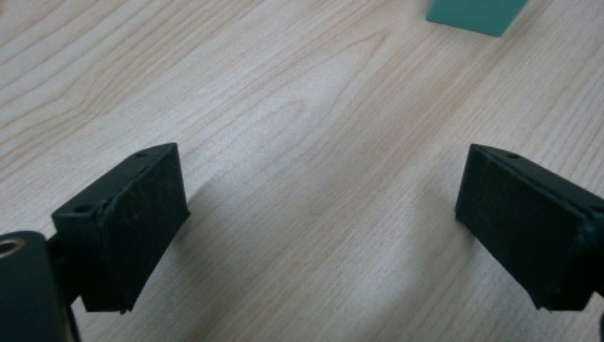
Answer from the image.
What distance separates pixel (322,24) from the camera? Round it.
0.13 meters

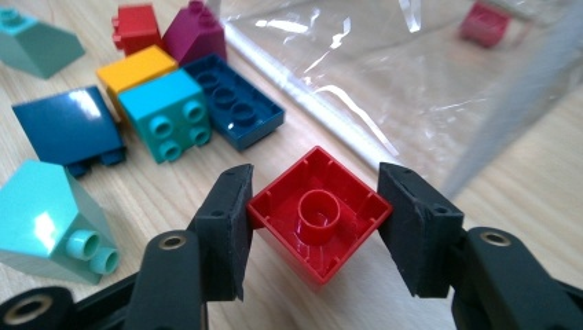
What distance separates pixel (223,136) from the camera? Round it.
0.16 meters

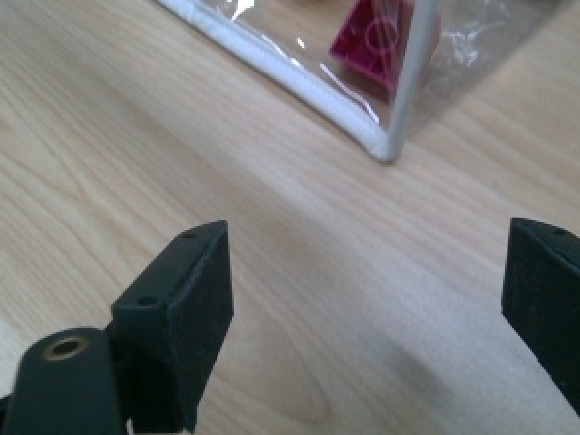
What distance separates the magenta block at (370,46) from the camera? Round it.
0.17 meters

